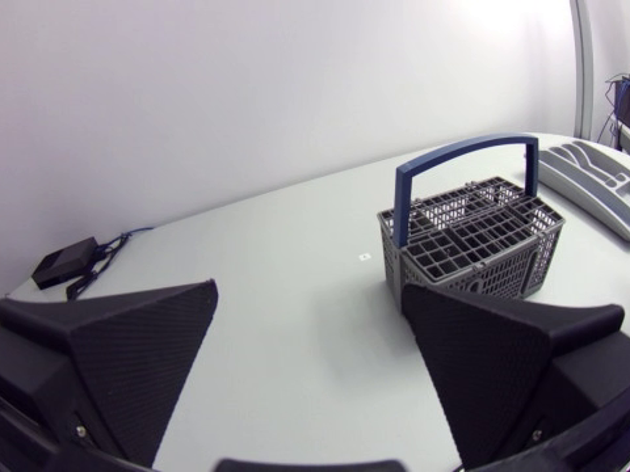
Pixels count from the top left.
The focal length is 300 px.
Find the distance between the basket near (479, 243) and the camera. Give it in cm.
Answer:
28.9
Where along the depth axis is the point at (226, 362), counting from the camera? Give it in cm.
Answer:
37.1
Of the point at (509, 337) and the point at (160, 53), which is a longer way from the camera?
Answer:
point at (160, 53)
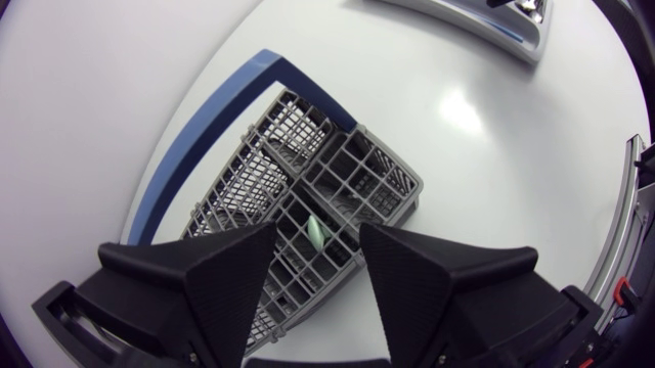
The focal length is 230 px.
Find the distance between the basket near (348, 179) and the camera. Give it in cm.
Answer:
15.6
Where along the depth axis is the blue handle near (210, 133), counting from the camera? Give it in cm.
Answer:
9.0
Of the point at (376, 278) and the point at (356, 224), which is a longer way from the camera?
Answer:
point at (356, 224)
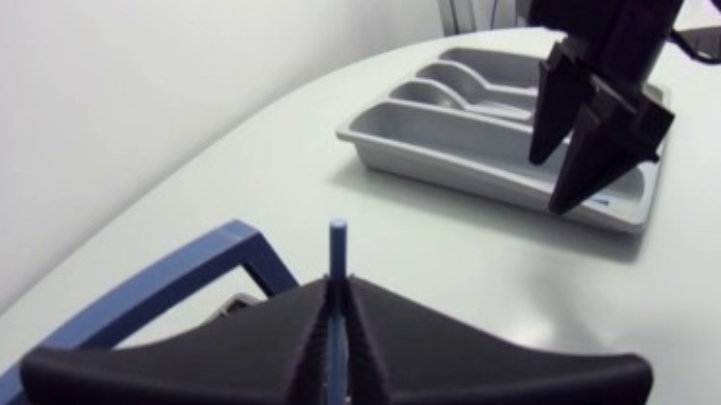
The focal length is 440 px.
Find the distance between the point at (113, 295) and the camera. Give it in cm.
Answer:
12.5
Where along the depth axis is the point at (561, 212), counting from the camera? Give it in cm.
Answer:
26.4
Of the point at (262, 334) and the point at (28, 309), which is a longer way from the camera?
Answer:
point at (28, 309)
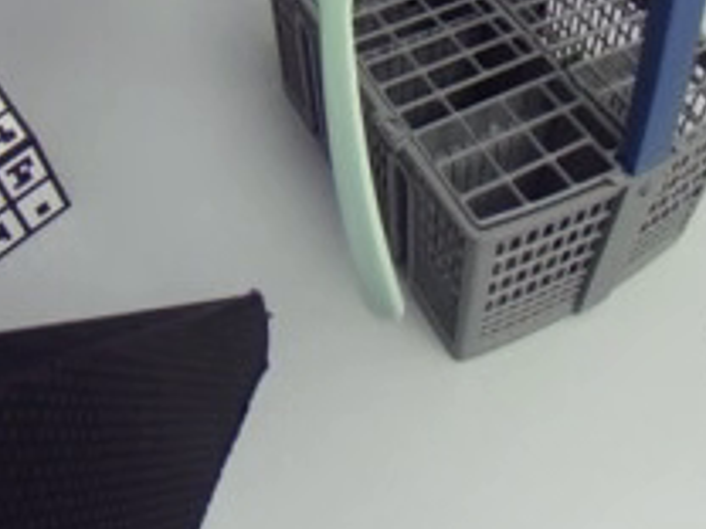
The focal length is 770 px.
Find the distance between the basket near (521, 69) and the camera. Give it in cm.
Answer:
30.0
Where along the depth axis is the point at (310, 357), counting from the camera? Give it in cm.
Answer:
37.1
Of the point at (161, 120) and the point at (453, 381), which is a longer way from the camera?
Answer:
point at (161, 120)
